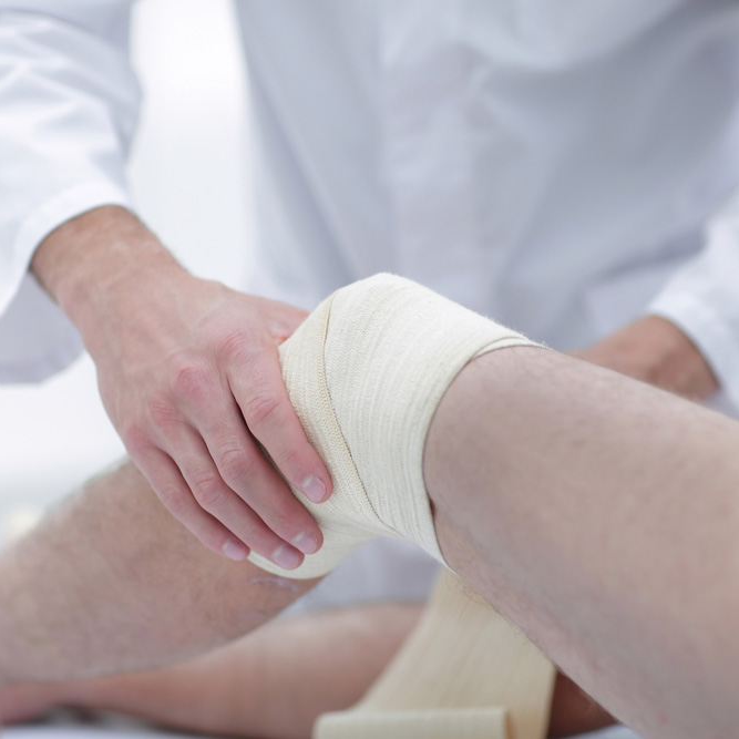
Operator: Tell me the distance between the bandage wrap on knee near (377, 406) and the surface at (51, 546). [mm] Digits only.
Robot: 342
Operator: Say how far the surface at (294, 427) is from the surface at (591, 465). [mm] Digits only.
Robot: 190
Operator: Which would the camera see as farther away: the surface at (51, 546) or the surface at (591, 465)?
Robot: surface at (51, 546)
Operator: From where this photo was taken, how far away is the bandage wrap on knee near (377, 406) in mm? Digits only.
Robot: 805
